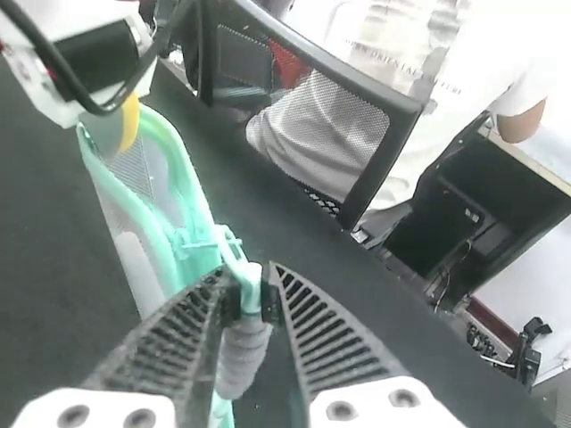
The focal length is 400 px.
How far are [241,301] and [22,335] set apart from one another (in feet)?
0.813

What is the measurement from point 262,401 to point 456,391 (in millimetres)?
222

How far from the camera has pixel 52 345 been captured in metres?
0.298

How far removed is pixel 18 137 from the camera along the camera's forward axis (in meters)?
0.427

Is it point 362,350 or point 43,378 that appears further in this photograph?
point 43,378

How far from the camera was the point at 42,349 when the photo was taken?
11.52 inches

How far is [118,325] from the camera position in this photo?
1.074 feet

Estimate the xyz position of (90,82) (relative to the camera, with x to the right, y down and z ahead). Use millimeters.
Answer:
(-69, -45, 148)

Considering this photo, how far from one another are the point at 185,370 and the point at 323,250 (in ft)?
1.366

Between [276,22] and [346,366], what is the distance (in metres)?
0.567

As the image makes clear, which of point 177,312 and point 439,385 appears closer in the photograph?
point 177,312

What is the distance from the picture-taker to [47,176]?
0.405 m

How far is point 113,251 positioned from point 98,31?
0.878 ft

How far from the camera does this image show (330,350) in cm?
9.0

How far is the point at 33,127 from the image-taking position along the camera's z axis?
0.445m

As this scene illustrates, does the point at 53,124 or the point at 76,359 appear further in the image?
the point at 53,124

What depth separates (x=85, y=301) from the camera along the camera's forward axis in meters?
0.330

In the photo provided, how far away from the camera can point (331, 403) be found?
0.241ft

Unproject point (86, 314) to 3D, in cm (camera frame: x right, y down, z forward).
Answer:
(-15.4, 8.5, 32.4)

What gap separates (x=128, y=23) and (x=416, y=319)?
440 mm

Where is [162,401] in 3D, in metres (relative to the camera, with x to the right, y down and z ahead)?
(-0.021, 0.035, 0.073)

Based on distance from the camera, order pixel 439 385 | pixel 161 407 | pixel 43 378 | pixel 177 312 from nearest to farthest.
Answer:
pixel 161 407 < pixel 177 312 < pixel 43 378 < pixel 439 385

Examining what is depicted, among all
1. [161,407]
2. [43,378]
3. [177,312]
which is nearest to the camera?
[161,407]
